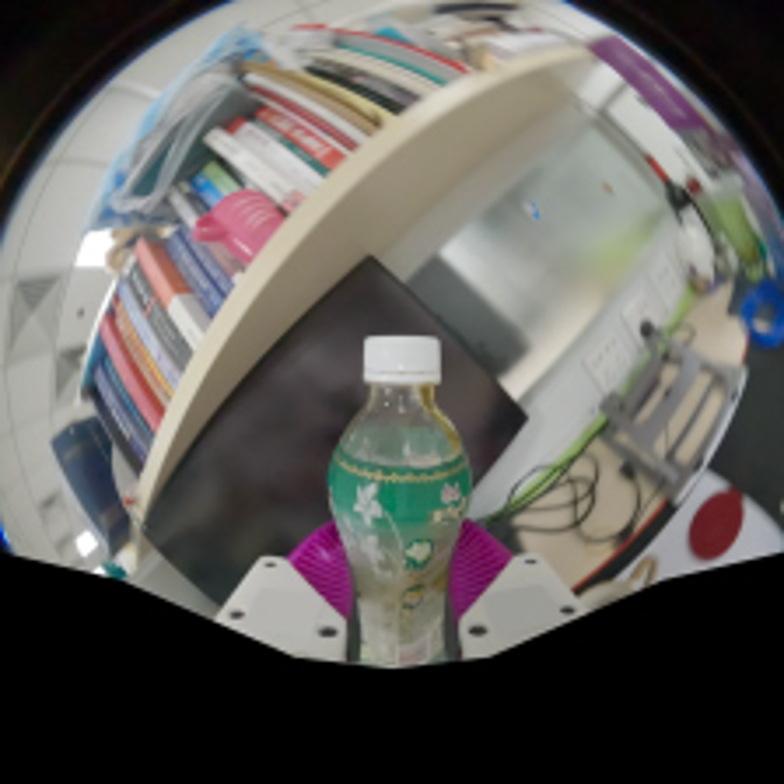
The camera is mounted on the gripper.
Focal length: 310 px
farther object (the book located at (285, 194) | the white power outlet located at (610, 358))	the white power outlet
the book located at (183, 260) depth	31.3 centimeters
